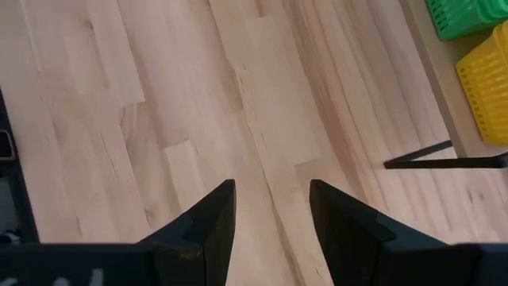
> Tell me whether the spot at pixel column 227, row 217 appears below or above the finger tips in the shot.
below
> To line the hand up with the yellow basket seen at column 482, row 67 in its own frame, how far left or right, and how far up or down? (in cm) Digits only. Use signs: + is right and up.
[19.9, 4.0]
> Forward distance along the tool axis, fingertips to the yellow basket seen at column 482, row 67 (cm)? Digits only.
14.5
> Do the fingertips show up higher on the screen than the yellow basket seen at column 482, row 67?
no
